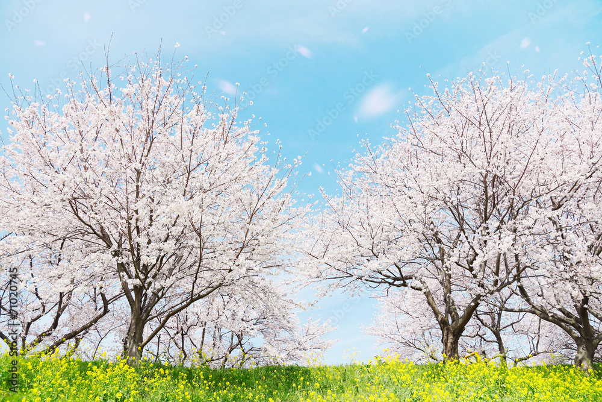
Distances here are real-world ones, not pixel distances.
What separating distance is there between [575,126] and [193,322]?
54.4 feet

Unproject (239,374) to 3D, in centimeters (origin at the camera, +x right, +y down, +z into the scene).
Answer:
(-150, 426, 905)

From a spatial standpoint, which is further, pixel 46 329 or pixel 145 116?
pixel 46 329

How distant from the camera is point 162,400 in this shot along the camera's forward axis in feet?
20.1

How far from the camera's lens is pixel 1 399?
454 cm

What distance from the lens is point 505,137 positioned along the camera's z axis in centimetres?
1004

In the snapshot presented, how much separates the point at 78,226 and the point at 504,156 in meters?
11.7

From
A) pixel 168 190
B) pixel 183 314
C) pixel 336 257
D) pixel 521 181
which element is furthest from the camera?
pixel 183 314

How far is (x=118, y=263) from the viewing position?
9.12 m

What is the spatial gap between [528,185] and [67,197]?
485 inches

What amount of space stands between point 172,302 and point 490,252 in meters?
11.6

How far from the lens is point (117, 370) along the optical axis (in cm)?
670

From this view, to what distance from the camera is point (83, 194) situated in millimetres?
8641

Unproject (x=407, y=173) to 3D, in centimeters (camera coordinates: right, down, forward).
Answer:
(359, -93, 1243)

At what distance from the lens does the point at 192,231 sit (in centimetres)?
908

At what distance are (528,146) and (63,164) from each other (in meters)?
12.6

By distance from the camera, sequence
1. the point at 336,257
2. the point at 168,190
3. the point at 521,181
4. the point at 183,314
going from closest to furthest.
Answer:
the point at 168,190 → the point at 521,181 → the point at 336,257 → the point at 183,314

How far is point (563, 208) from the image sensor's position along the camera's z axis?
11.5m

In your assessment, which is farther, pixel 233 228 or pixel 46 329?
pixel 46 329

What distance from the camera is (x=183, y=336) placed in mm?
17109

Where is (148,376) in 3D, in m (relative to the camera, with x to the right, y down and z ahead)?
(-3.14, 3.62, 7.60)

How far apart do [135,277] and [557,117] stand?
42.2 feet

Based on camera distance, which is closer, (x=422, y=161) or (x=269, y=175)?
(x=269, y=175)
